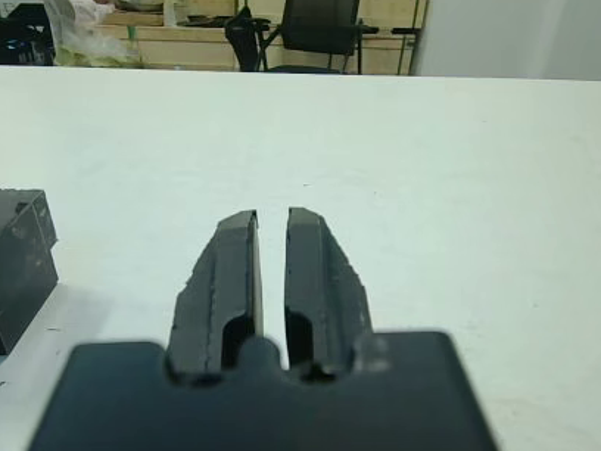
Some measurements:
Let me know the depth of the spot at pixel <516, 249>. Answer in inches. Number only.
9.8
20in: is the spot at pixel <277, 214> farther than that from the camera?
no
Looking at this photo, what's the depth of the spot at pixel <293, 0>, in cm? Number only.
237.0
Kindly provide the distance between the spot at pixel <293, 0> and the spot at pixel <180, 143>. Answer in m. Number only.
2.291
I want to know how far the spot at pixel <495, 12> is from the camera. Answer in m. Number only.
2.429
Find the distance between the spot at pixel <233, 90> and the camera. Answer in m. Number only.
0.546
